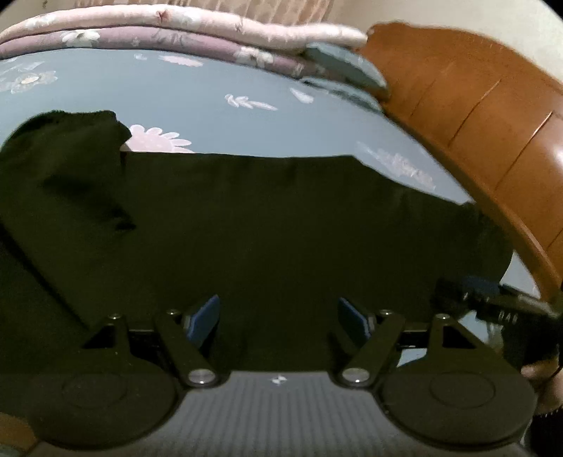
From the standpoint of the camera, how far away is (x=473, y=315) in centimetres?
24.7

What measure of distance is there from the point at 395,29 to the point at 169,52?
1.34m

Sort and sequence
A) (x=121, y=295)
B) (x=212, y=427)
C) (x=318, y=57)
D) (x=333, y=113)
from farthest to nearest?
(x=318, y=57), (x=333, y=113), (x=121, y=295), (x=212, y=427)

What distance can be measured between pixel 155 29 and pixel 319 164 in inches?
38.02

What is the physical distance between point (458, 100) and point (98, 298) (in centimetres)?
116.8

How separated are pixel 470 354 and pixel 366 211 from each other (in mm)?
252

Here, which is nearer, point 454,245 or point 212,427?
point 212,427

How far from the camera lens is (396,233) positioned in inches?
11.29

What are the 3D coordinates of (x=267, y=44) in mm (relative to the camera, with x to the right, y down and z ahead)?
(-42, -778, 845)

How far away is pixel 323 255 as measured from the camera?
21.6cm

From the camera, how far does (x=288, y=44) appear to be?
854 mm

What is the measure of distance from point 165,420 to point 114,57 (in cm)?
91.1

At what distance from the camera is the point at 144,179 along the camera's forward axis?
7.72 inches

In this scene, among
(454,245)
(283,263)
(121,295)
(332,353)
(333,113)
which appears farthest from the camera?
(333,113)

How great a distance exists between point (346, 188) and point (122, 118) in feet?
1.03

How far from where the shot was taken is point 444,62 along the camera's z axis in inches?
31.49

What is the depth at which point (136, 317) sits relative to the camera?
127 mm

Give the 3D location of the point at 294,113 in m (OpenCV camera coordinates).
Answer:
(0.036, -0.270, 0.526)

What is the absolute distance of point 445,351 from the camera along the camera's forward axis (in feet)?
0.20

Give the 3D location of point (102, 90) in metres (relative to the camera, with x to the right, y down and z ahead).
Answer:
(-0.316, -0.265, 0.335)

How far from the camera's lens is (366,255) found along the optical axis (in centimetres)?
23.8

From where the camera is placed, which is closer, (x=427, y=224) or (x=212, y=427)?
(x=212, y=427)

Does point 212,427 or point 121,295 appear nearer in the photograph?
point 212,427
